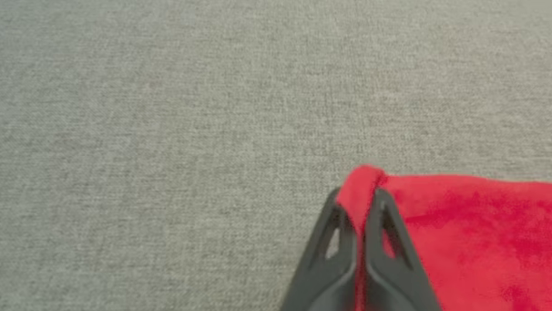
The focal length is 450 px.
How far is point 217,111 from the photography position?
0.595 ft

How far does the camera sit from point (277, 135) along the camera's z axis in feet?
0.56

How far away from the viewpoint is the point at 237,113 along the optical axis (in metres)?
0.18

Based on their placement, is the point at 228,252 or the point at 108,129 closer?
the point at 228,252

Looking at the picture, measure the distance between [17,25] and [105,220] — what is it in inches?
5.33

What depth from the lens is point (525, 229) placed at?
133mm

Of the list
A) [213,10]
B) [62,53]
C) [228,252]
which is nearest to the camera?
[228,252]

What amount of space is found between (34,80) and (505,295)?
20.0 centimetres

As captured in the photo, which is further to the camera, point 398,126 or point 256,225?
point 398,126

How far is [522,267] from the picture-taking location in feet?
0.41

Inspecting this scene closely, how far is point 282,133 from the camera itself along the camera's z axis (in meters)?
0.17

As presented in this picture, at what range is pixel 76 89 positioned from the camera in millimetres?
195

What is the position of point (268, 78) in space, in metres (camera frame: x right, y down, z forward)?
(-0.003, -0.033, 0.195)

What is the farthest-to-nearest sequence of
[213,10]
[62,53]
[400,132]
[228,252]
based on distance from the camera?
[213,10]
[62,53]
[400,132]
[228,252]

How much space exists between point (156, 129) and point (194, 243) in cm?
5.5

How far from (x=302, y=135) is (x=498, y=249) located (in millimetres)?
81

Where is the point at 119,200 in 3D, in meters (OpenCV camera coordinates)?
(-0.051, 0.015, 0.155)

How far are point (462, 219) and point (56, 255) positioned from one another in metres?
0.13

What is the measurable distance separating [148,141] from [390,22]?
0.447 ft

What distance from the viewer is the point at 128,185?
159 mm

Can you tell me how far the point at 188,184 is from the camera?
158 millimetres

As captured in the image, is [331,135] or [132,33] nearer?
[331,135]

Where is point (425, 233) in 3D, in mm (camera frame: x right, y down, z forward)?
(46, 24, 132)
